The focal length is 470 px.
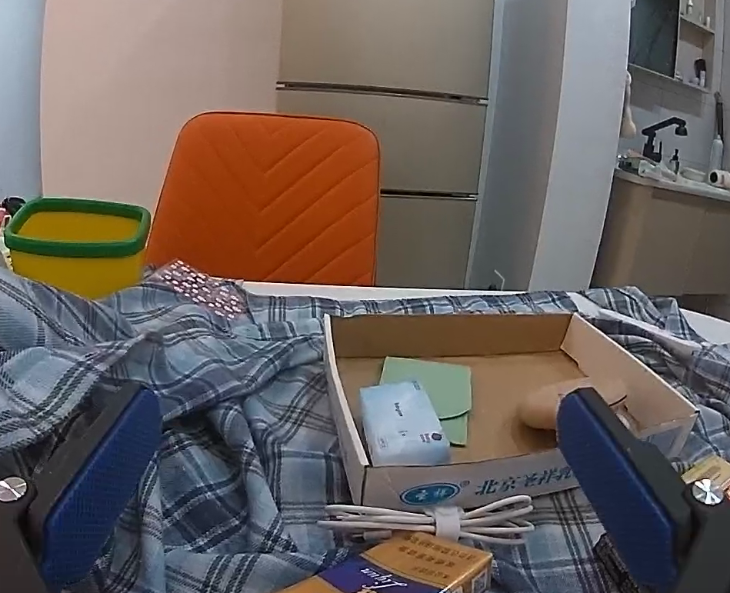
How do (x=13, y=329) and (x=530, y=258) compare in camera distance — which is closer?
(x=13, y=329)

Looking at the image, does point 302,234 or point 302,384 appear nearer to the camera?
point 302,384

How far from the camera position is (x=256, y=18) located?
4.430 ft

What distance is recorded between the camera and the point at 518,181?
1.464 meters

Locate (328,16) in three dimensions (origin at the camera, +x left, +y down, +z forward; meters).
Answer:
(0.082, -0.640, 0.947)

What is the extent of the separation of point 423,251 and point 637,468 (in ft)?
3.799

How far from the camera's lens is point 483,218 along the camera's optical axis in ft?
5.707

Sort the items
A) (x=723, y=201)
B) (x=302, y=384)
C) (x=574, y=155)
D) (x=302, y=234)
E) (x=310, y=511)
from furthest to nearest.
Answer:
(x=723, y=201) > (x=574, y=155) > (x=302, y=234) > (x=302, y=384) > (x=310, y=511)

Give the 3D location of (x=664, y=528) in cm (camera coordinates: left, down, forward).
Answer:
(-5.0, 4.1, 6.1)

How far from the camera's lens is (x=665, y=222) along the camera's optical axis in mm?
1358

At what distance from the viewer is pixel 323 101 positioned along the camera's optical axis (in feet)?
3.380

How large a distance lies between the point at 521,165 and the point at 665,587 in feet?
4.987

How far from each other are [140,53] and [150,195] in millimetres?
517

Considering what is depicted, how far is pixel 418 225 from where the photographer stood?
3.898 feet

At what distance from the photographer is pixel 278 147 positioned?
2.253 feet

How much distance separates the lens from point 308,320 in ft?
1.464

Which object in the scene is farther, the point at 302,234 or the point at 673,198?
the point at 673,198

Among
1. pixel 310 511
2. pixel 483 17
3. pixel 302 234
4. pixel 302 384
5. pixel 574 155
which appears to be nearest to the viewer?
pixel 310 511

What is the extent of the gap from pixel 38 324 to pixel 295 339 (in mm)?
241

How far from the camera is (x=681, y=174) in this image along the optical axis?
1.702 meters

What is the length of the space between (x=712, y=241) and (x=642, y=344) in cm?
148.2

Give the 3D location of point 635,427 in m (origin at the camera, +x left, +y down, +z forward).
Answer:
(-0.211, 0.107, 0.319)

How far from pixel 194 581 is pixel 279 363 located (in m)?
0.198
